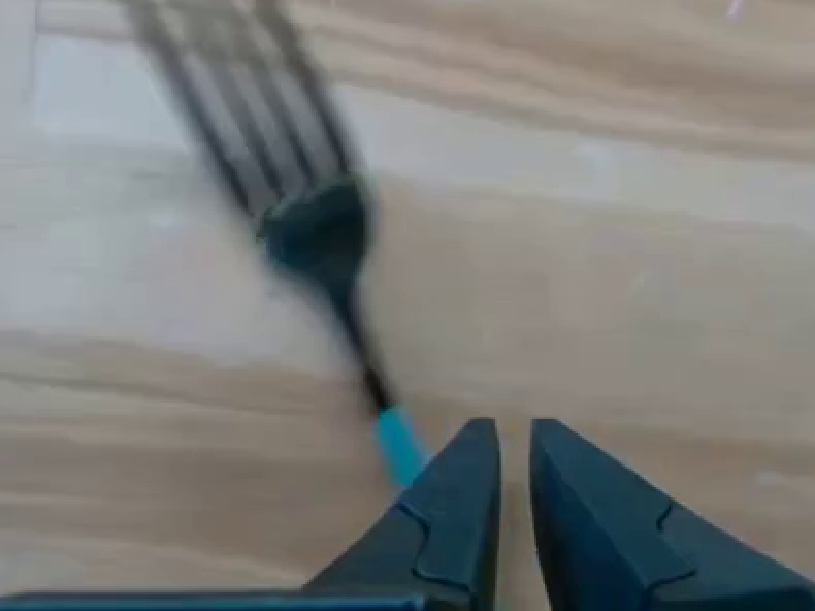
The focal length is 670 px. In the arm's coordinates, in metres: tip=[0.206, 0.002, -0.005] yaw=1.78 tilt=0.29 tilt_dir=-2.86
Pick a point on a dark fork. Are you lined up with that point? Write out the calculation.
Dark fork: pixel (287, 176)
Spot straight below the gripper: (514, 427)
Offset right in the image: about -0.041 m
Offset up in the image: about 0.046 m
Image right, in the arm's axes = (cos(yaw), sin(yaw)) = (cos(1.78), sin(1.78)) = (-0.208, 0.978)
Image up, in the arm's axes = (-sin(yaw), cos(yaw)) = (-0.978, -0.208)
Move = offset right * image right + offset up * image up = -0.041 * (-0.208, 0.978) + 0.046 * (-0.978, -0.208) = (-0.036, -0.050) m
Goal = tip + move = (0.206, 0.002) + (-0.036, -0.050) = (0.170, -0.048) m
Length of the move = sqrt((-0.036)^2 + (-0.050)^2) = 0.062 m
Lined up (within 0.02 m)? 0.062 >= 0.02, so no
